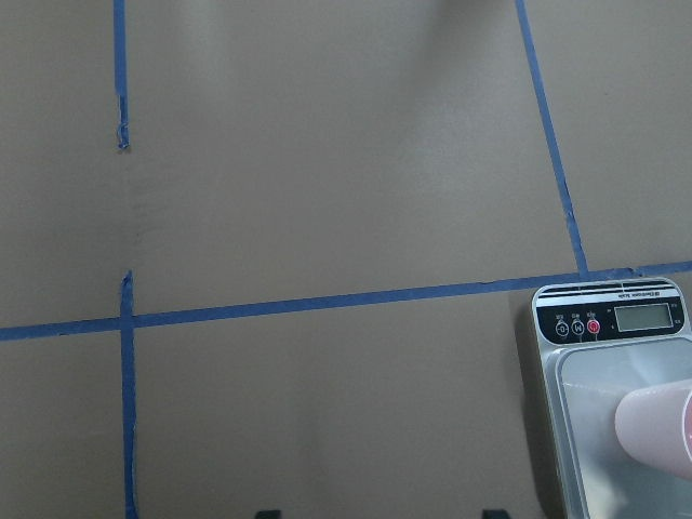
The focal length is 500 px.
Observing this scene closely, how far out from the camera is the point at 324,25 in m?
0.484

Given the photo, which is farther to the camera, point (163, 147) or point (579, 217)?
point (579, 217)

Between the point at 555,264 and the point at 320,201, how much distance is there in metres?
0.222

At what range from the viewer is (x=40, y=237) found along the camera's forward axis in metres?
0.401

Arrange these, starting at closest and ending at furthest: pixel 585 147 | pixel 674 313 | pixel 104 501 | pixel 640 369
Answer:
pixel 104 501 < pixel 640 369 < pixel 674 313 < pixel 585 147

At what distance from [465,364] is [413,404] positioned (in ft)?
0.186

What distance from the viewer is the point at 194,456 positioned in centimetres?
38.1

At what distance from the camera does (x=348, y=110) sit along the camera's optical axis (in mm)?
467

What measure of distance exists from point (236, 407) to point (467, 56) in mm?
393

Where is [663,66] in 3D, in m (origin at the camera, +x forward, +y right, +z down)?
(0.534, 0.338, -0.209)

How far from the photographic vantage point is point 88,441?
0.372 meters

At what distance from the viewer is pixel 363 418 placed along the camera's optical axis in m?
0.405

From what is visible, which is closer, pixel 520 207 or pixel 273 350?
pixel 273 350

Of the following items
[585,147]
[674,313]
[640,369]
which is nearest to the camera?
[640,369]

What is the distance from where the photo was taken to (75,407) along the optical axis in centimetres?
37.6

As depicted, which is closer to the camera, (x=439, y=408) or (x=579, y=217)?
(x=439, y=408)

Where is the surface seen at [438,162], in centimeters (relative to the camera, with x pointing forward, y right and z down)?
(46.8, 8.6, -9.3)

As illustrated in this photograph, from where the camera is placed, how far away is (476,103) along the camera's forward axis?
1.604 ft

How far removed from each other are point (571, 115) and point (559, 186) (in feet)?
0.262

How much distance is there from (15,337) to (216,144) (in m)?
0.220

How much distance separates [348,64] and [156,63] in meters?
0.175

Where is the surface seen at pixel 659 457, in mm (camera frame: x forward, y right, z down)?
(348, 218, 136)

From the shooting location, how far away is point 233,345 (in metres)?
0.404
